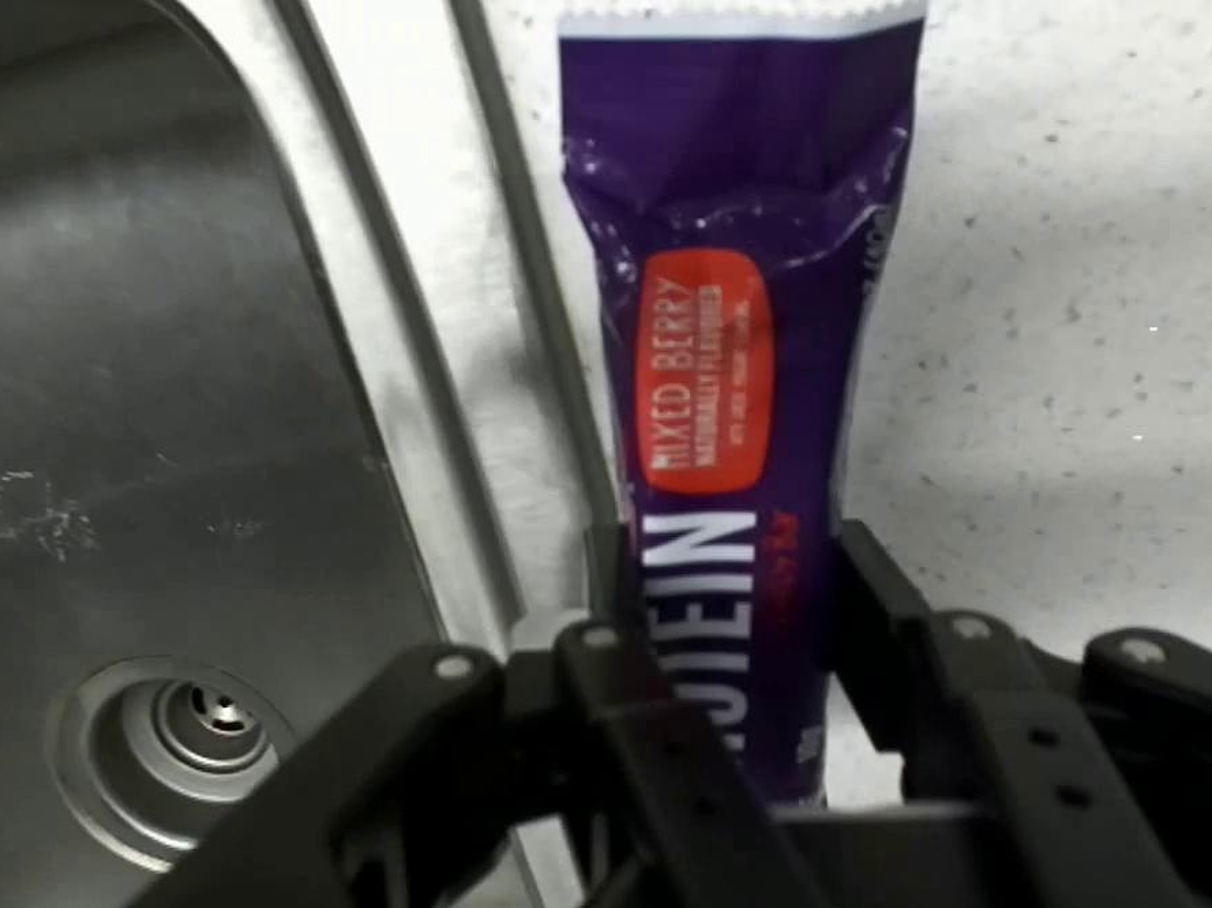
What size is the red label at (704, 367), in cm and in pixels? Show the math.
Real size ≈ 3.5 cm
Edges: (701, 494), (707, 249)
Apparent size = √((707 − 701)² + (494 − 249)²) = 245 px
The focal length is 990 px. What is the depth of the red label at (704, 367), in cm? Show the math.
Depth = focal length × real size ÷ apparent size = 990 × 3.5 ÷ 245 = 14.1 cm
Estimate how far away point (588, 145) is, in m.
0.13
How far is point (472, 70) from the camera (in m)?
0.20
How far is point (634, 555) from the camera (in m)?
0.15
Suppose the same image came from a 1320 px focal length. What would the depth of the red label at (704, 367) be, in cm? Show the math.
Depth = focal length × real size ÷ apparent size = 1320 × 3.5 ÷ 245 = 18.9 cm
